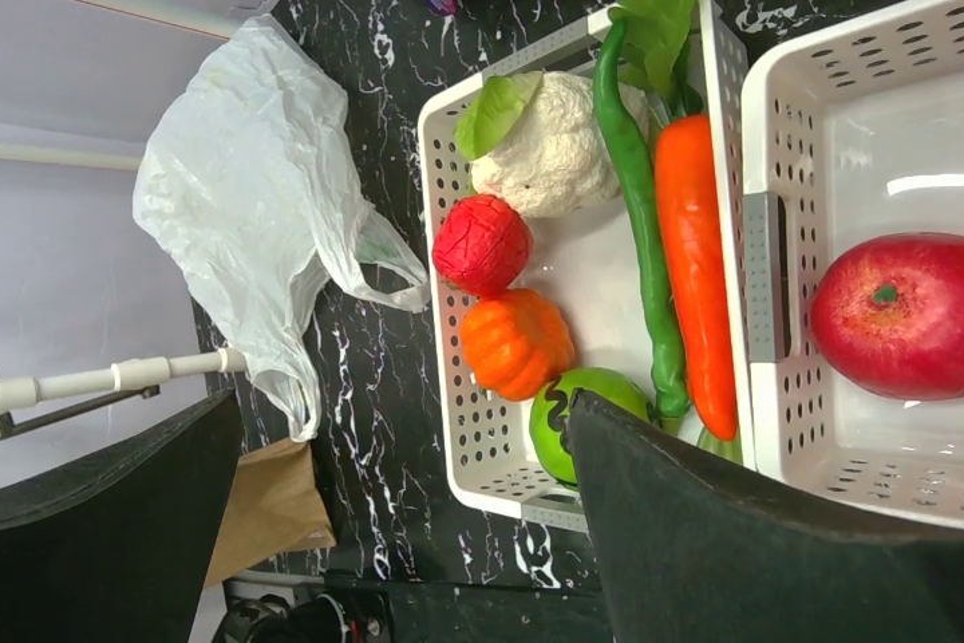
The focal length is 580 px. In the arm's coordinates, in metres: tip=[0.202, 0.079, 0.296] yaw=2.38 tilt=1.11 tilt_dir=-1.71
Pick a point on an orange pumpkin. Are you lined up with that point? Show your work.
Orange pumpkin: pixel (517, 344)
Going straight down, the gripper lands at: (733, 346)
Gap right in the picture ≈ -0.131 m
Gap up in the picture ≈ -0.007 m
Picture right, in the arm's axes = (cos(yaw), sin(yaw)) = (cos(2.38), sin(2.38)) = (-0.724, 0.690)
Picture up, in the arm's axes = (-sin(yaw), cos(yaw)) = (-0.690, -0.724)
Move = gap right × picture right + gap up × picture up = -0.131 × (-0.724, 0.690) + (-0.007) × (-0.690, -0.724) = (0.100, -0.085) m
New position = tip + move = (0.202, 0.079) + (0.100, -0.085) = (0.302, -0.006) m
Length of the move = √(0.100² + (-0.085)²) = 0.131 m
Lined up (within 0.02 m)? 0.131 ≥ 0.02, so no
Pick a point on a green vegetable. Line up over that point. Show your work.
Green vegetable: pixel (494, 113)
Going straight down, the gripper lands at: (733, 346)
Gap right in the picture ≈ -0.103 m
Gap up in the picture ≈ 0.127 m
Picture right, in the arm's axes = (cos(yaw), sin(yaw)) = (cos(2.38), sin(2.38)) = (-0.724, 0.690)
Picture up, in the arm's axes = (-sin(yaw), cos(yaw)) = (-0.690, -0.724)
Move = gap right × picture right + gap up × picture up = -0.103 × (-0.724, 0.690) + 0.127 × (-0.690, -0.724) = (-0.013, -0.163) m
New position = tip + move = (0.202, 0.079) + (-0.013, -0.163) = (0.189, -0.084) m
Length of the move = √((-0.013)² + (-0.163)²) = 0.164 m
Lined up before moving (within 0.02 m)? 0.164 ≥ 0.02, so no
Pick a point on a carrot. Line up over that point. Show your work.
Carrot: pixel (683, 181)
Going straight down, the gripper lands at: (733, 346)
Gap right in the picture ≈ -0.025 m
Gap up in the picture ≈ 0.087 m
Picture right, in the arm's axes = (cos(yaw), sin(yaw)) = (cos(2.38), sin(2.38)) = (-0.724, 0.690)
Picture up, in the arm's axes = (-sin(yaw), cos(yaw)) = (-0.690, -0.724)
Move = gap right × picture right + gap up × picture up = -0.025 × (-0.724, 0.690) + 0.087 × (-0.690, -0.724) = (-0.042, -0.080) m
New position = tip + move = (0.202, 0.079) + (-0.042, -0.080) = (0.160, -0.001) m
Length of the move = √((-0.042)² + (-0.080)²) = 0.090 m
Lined up before moving (within 0.02 m)? 0.090 ≥ 0.02, so no
